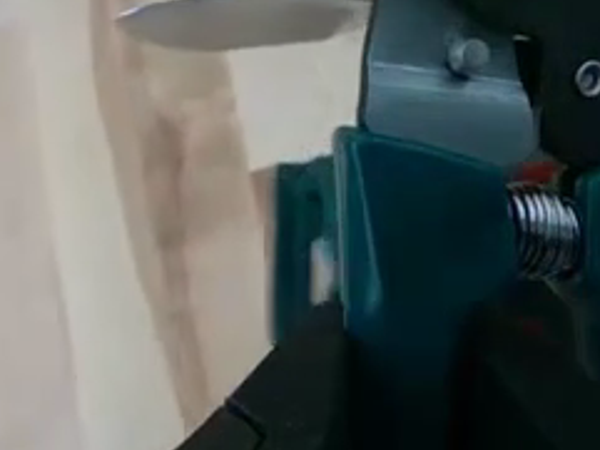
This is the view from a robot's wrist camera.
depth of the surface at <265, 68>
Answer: 13 inches
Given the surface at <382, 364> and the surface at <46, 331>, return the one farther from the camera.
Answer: the surface at <46, 331>
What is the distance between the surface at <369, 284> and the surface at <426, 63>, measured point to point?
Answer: 1 inch
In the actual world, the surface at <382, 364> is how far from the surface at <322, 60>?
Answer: 9 inches
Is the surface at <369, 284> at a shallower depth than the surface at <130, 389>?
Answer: yes
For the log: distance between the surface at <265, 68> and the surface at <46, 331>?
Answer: 5 inches
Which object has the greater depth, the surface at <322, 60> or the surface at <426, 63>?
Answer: the surface at <322, 60>
